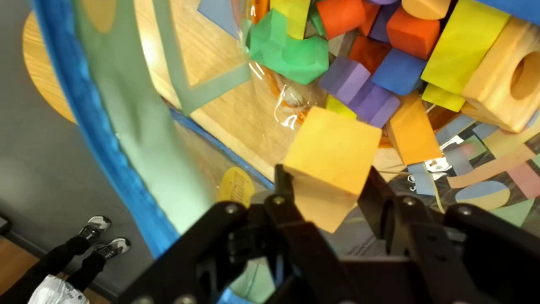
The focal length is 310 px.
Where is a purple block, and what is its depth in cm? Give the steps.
Position in the image: (346, 78)
Opposite edges: (329, 66), (359, 89)
Span in the image = √((359 − 329)² + (89 − 66)²) = 38 px
Actual span ≈ 3.8 cm
Distance = focal length × actual span ÷ span in the image = 310 × 3.8 ÷ 38 = 31.0 cm
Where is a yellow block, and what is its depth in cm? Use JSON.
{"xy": [466, 47], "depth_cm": 24.4}
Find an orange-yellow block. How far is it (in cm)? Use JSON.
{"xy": [333, 148], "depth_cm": 14.5}
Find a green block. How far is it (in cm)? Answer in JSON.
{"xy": [291, 55], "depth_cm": 31.9}
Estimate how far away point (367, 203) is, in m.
0.155
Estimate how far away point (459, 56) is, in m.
0.249
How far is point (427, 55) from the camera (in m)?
0.263
